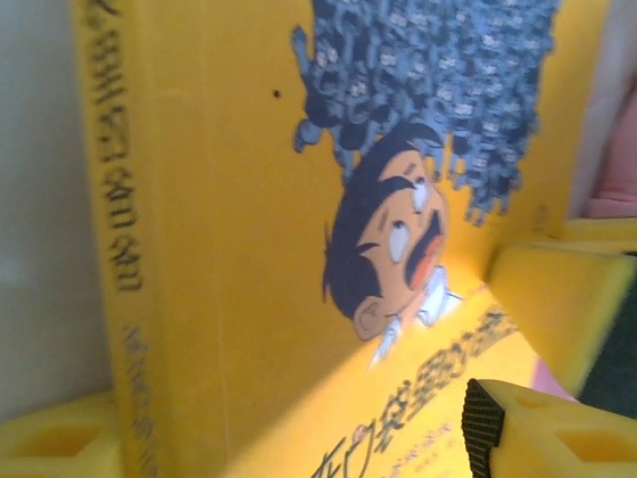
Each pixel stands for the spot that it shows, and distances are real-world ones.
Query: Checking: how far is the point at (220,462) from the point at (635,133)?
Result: 20.9 cm
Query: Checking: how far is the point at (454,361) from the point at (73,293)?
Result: 10.1 cm
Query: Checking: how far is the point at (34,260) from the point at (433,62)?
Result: 8.3 cm
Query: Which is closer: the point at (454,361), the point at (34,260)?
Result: the point at (34,260)
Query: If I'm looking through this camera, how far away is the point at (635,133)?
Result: 19.0 cm
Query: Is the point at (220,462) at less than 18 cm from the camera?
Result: yep
